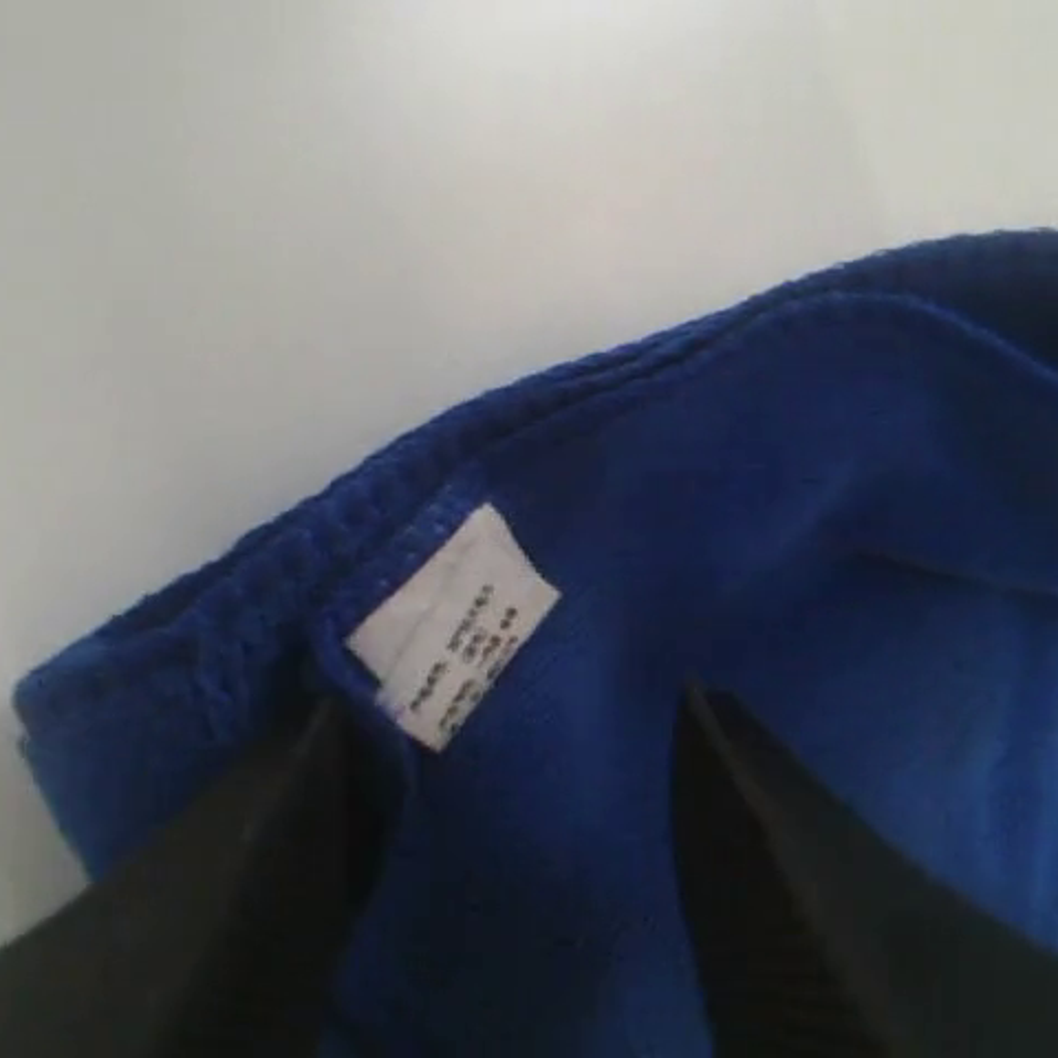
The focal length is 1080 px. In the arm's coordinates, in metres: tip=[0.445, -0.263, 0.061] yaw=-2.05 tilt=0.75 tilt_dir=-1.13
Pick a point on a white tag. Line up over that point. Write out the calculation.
White tag: at (455, 627)
Spot straight below the gripper: (448, 764)
Offset right in the picture ≈ -0.003 m
Offset up in the picture ≈ 0.017 m
Picture right, in the arm's axes = (cos(yaw), sin(yaw)) = (cos(-2.05), sin(-2.05)) = (-0.461, -0.887)
Picture up, in the arm's axes = (-sin(yaw), cos(yaw)) = (0.887, -0.461)
Move = offset right * picture right + offset up * picture up = -0.003 * (-0.461, -0.887) + 0.017 * (0.887, -0.461) = (0.016, -0.005) m
Goal = tip + move = (0.445, -0.263) + (0.016, -0.005) = (0.461, -0.268) m
Length of the move = sqrt(0.016^2 + (-0.005)^2) = 0.017 m
Already lined up (within 0.02 m)? 0.017 < 0.02, so yes
